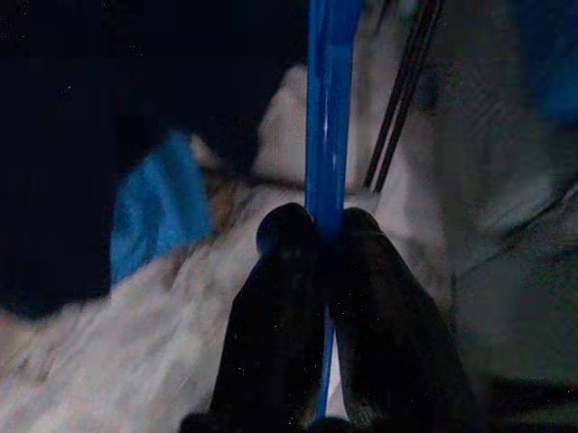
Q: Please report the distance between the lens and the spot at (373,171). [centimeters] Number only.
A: 78.6
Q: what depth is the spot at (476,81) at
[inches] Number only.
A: 25.2
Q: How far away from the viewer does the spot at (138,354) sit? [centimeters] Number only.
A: 67.6
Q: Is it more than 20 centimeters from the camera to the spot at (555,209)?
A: Yes.
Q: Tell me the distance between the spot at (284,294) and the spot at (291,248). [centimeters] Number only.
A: 1.2
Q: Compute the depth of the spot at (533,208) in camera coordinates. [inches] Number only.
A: 18.7
